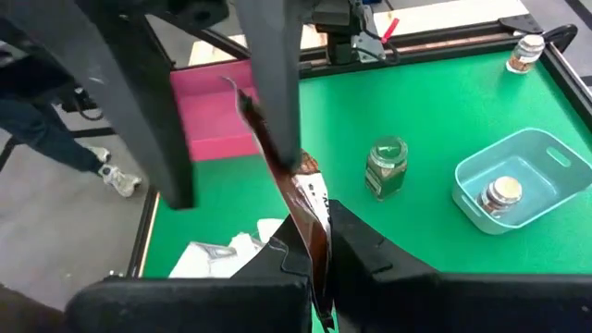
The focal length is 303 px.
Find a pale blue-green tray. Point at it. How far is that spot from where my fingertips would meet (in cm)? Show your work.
Where the fingertips would meet: pixel (323, 214), depth ≈ 10.9 cm
Pale blue-green tray: pixel (541, 152), depth ≈ 42.9 cm
Forward = object depth - fingertip depth = 42.9 - 10.9 = 32.0 cm
Right of the fingertips ≈ 34.6 cm
Down from the fingertips ≈ -3.4 cm
Total distance = √(forward² + right² + down²) = √(32.0² + 34.6² + (-3.4)²) = 47.3 cm
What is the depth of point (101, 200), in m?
1.537
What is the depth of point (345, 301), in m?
0.078
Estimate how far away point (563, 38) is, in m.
0.561
